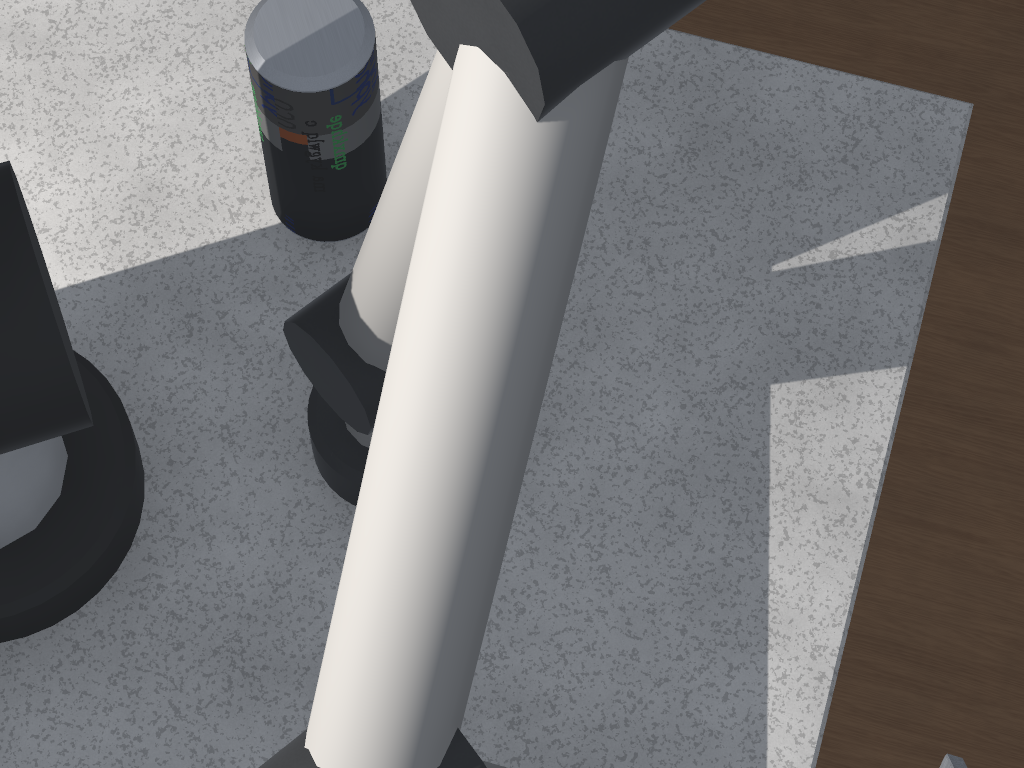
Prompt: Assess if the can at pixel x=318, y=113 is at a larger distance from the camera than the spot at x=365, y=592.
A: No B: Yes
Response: B

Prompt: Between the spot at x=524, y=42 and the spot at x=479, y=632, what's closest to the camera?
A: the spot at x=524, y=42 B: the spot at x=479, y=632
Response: A

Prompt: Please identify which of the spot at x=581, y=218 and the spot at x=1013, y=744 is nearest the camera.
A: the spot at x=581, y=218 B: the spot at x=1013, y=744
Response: A

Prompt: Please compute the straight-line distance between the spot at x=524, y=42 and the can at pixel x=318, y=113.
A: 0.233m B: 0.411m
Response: B

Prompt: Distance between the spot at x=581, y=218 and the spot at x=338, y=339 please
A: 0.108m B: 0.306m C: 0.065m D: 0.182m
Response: B

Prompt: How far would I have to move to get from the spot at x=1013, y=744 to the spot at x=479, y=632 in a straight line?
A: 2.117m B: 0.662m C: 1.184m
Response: C

